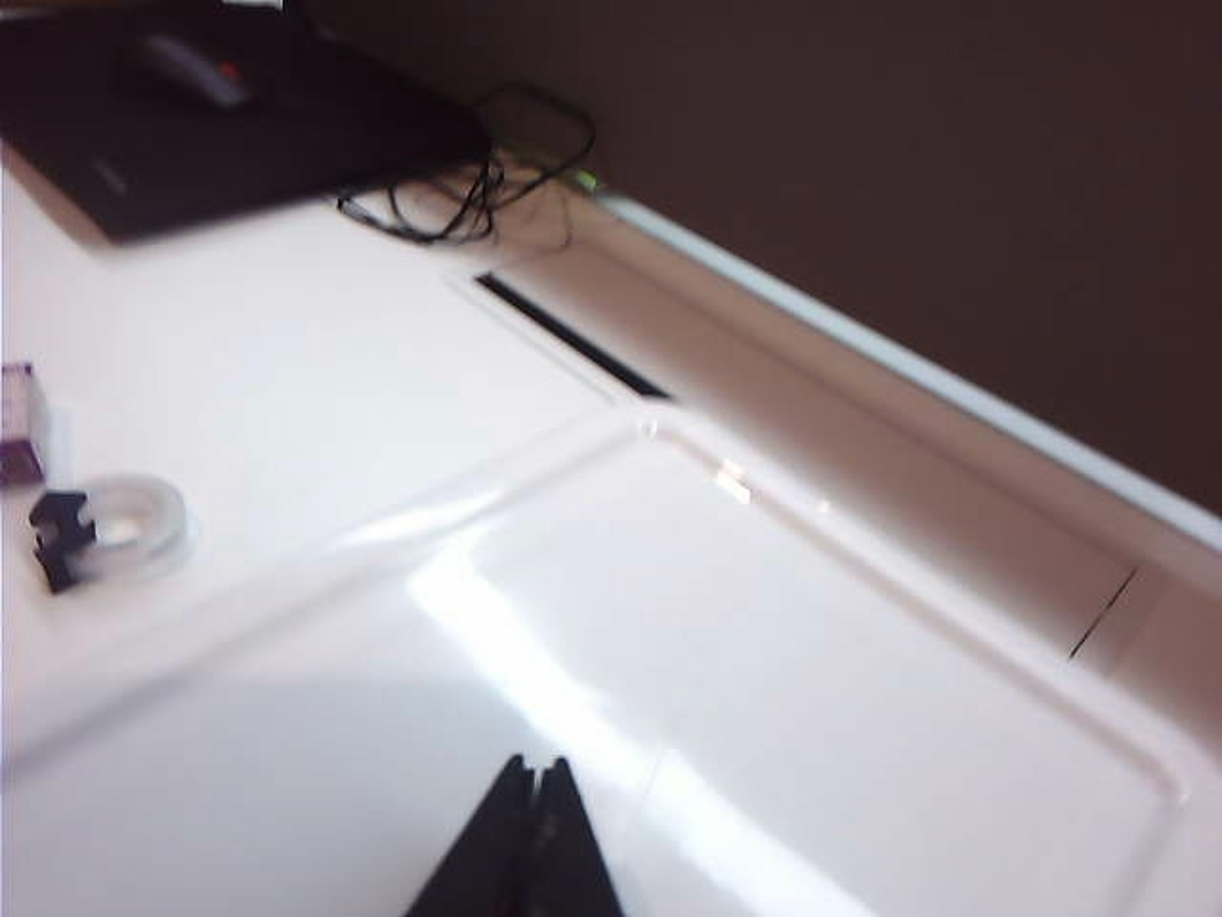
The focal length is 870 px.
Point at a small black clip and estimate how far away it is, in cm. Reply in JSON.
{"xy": [65, 535], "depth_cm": 31.6}
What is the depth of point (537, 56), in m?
0.584
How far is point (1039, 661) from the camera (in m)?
0.349
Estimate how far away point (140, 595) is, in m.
0.321
